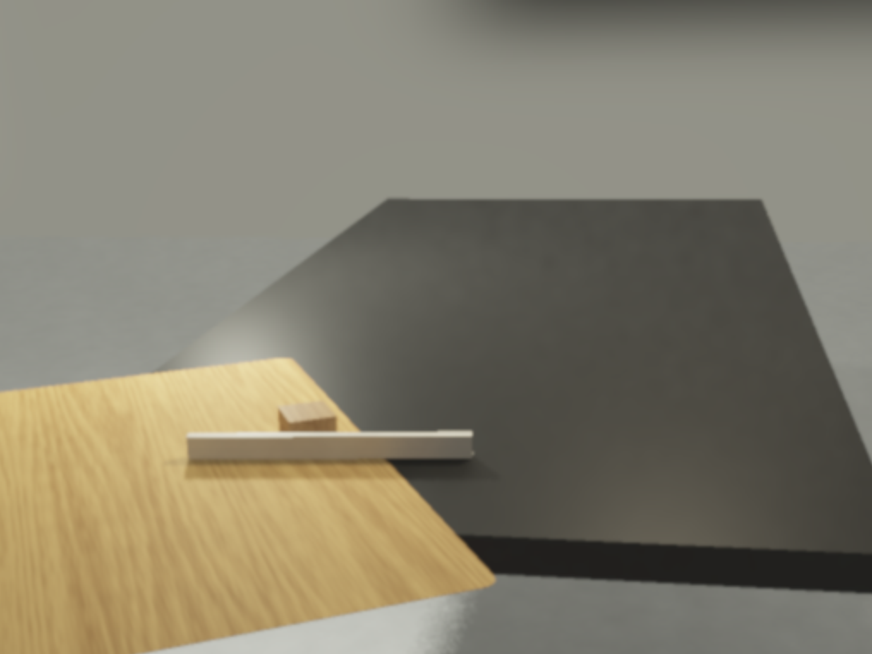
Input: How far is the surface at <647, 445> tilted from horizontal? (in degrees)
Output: 0
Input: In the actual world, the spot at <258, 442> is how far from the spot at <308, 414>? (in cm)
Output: 5.7
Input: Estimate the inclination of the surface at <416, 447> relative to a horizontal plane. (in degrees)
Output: 90
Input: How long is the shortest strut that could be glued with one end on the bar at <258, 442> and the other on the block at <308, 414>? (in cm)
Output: 1.6
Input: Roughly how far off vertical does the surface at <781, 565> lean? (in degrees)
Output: 0
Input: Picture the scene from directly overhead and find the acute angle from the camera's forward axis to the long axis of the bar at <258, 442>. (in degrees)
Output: 86
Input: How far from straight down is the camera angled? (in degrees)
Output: 75
